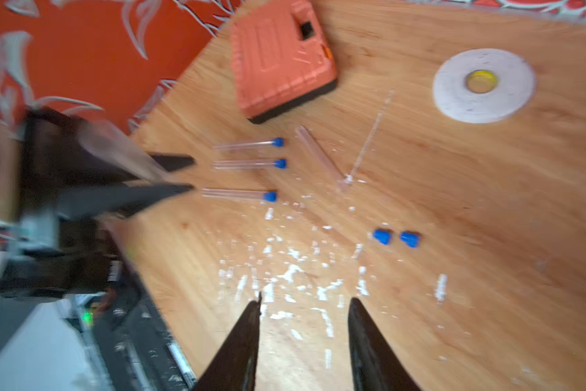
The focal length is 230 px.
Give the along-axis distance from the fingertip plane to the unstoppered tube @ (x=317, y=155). 308 mm.
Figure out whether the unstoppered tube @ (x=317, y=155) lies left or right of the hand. Right.
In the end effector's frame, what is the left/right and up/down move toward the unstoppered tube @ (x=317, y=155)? Right by 18 mm / down by 50 mm.
